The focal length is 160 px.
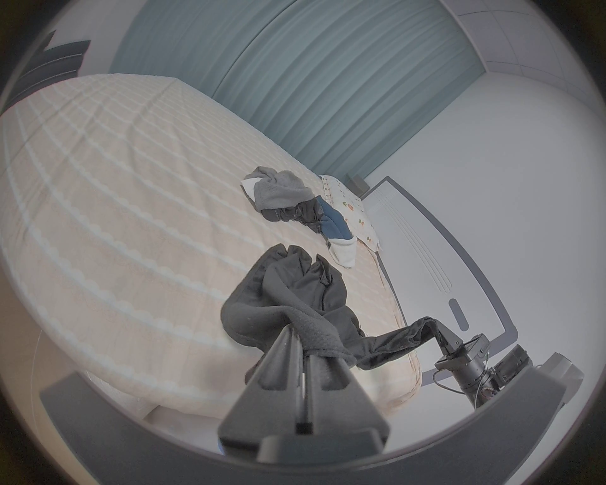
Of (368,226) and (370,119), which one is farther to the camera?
(370,119)

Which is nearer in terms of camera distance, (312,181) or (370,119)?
(312,181)

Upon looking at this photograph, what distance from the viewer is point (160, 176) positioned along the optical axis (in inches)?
11.02

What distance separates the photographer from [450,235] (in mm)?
686

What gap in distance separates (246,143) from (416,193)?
1.17 metres

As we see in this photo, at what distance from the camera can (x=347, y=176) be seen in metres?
1.70

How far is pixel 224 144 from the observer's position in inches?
22.59

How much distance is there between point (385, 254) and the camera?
98.2cm

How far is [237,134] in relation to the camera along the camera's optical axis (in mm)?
738

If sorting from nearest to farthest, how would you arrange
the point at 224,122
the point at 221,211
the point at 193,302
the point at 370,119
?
the point at 193,302, the point at 221,211, the point at 224,122, the point at 370,119

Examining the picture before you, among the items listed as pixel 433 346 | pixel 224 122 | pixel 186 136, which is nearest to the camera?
pixel 186 136

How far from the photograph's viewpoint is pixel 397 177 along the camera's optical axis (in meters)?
1.26

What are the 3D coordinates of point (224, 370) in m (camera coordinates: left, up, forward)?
(0.110, -0.179, 0.180)

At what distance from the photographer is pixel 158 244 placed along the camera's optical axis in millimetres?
217

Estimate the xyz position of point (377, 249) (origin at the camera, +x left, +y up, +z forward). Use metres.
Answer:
(-0.488, -0.044, 1.004)

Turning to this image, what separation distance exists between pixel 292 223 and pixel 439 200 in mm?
976

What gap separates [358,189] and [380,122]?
726 millimetres

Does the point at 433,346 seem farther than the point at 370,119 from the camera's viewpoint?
No

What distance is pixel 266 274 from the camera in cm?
30.8

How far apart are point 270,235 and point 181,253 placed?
0.767 ft

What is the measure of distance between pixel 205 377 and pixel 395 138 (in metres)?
2.06

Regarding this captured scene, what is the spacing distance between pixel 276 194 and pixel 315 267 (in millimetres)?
232

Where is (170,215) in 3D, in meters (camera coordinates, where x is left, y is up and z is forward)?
(0.252, 0.052, 0.259)
